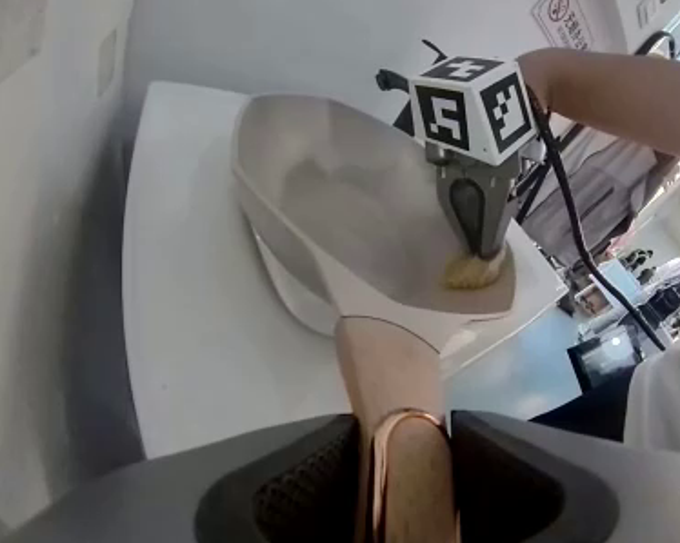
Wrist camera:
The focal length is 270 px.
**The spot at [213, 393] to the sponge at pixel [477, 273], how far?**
About 25.6 cm.

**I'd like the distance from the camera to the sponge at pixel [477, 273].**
It's roughly 26.4 cm from the lens.

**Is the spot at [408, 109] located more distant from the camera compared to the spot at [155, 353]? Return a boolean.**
true

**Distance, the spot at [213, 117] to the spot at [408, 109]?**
I'd say 28.0 cm.

